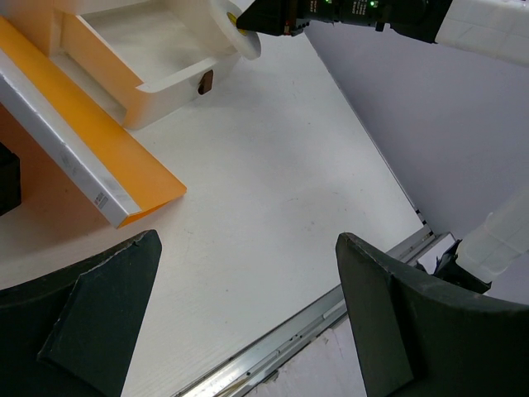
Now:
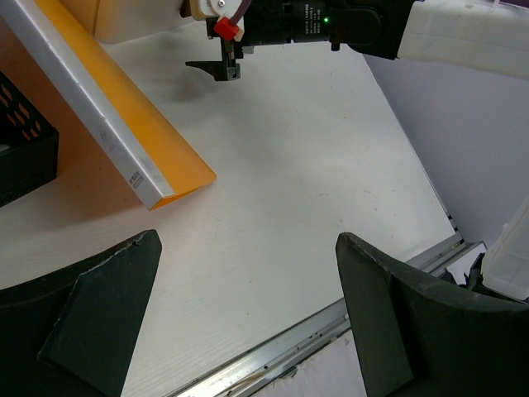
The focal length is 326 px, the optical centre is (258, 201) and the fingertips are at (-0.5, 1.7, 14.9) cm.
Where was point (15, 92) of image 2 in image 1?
out of view
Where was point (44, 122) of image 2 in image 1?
[3, 149]
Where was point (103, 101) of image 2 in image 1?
[63, 127]
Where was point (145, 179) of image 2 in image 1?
[109, 199]
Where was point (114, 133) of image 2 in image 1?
[76, 158]
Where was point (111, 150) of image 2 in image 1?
[74, 173]
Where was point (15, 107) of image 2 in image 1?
out of view
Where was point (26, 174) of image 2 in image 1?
out of view
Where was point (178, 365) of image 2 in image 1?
[159, 380]
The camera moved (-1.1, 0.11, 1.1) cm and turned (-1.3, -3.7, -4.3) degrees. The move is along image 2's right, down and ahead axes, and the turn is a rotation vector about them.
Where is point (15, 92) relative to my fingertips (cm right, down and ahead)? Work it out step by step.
Match in image 1: out of view, so can't triangulate
Depth ≈ 26.0 cm
Right of the camera ≈ -19.7 cm
Down from the camera ≈ -8.9 cm
From the fingertips = (right, down, depth) − fingertips = (-19.7, -8.9, 26.0) − (-0.5, 1.7, 14.9) = (-19.2, -10.6, 11.1) cm
Is that point where the fingertips would close? no
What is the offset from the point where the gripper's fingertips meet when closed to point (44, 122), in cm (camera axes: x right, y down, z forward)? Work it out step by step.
Match in image 1: (3, 149)
Lens distortion: small
Corrected for the turn = (3, 149) rotated by (1.3, 3.7, 4.3) degrees = (39, 127)
Disparity in x = 39 − 44 = -5 px, too small to triangulate
Depth ≈ 26.2 cm
Right of the camera ≈ -17.5 cm
Down from the camera ≈ -6.4 cm
From the fingertips = (right, down, depth) − fingertips = (-17.5, -6.4, 26.2) − (-0.5, 1.7, 14.9) = (-17.0, -8.1, 11.3) cm
Is that point where the fingertips would close? no
